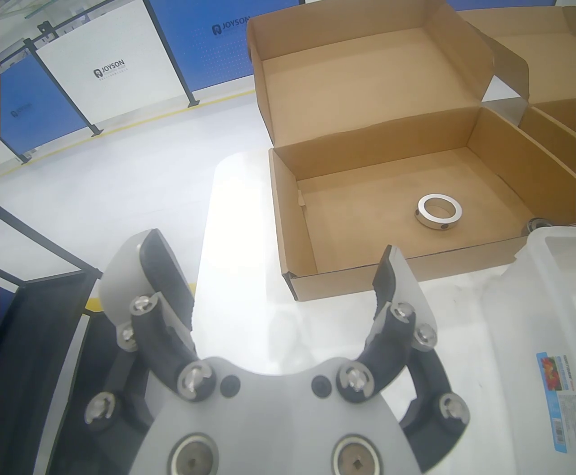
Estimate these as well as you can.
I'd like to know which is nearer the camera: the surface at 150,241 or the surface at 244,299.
the surface at 150,241
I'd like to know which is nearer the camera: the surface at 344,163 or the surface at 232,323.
the surface at 232,323
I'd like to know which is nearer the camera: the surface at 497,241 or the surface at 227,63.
the surface at 497,241
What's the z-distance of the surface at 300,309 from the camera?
9.6 inches
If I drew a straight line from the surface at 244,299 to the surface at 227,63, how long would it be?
117.5 inches
